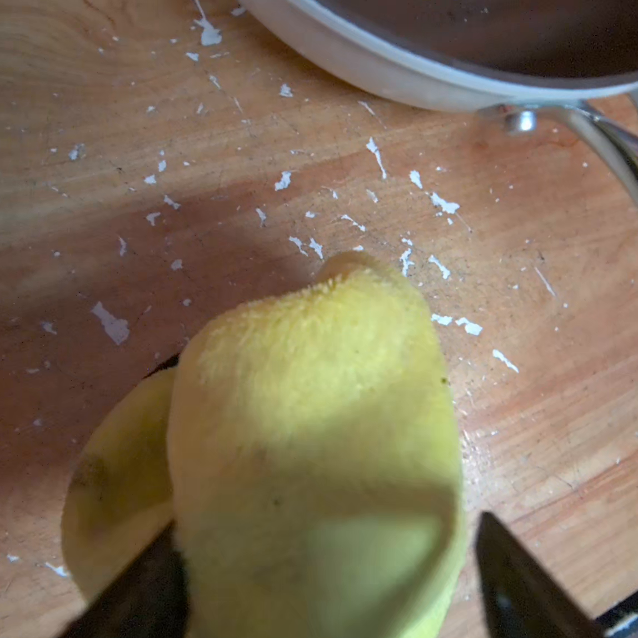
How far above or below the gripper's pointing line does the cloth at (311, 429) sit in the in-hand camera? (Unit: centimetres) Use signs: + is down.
-3.1
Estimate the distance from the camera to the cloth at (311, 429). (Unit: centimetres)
8.2
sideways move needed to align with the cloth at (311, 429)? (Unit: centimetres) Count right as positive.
-0.4
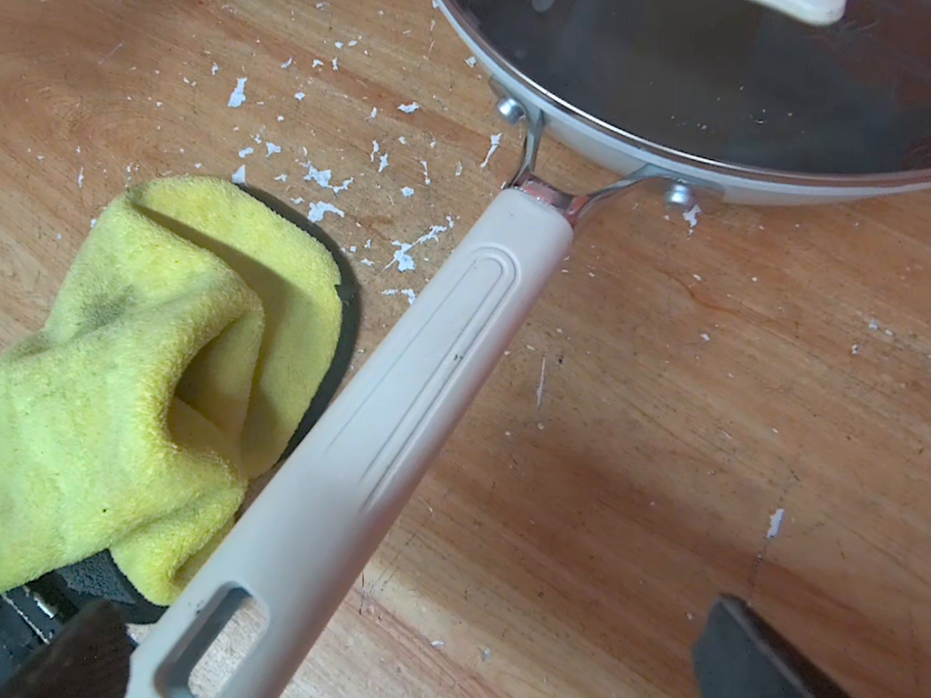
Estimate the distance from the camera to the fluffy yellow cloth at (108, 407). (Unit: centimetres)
21.7
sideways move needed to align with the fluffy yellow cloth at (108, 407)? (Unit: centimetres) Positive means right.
-11.4
